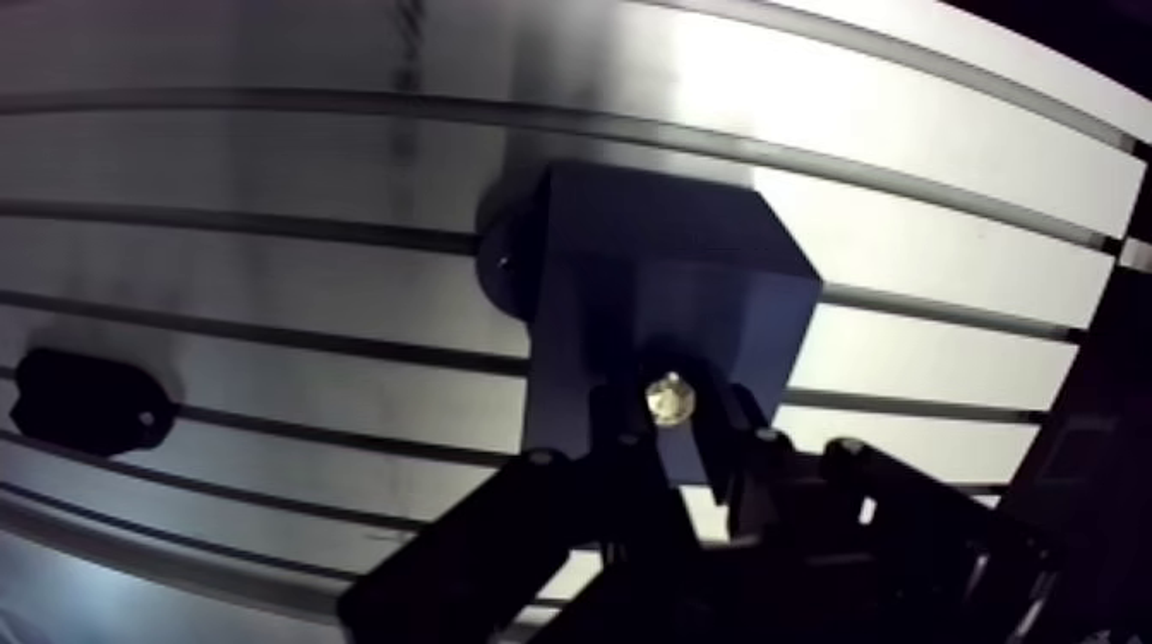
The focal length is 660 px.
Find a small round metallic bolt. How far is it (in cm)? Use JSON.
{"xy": [669, 394], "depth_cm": 17.2}
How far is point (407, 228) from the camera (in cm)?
24.5
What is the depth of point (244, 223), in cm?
24.3
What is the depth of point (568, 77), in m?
0.210
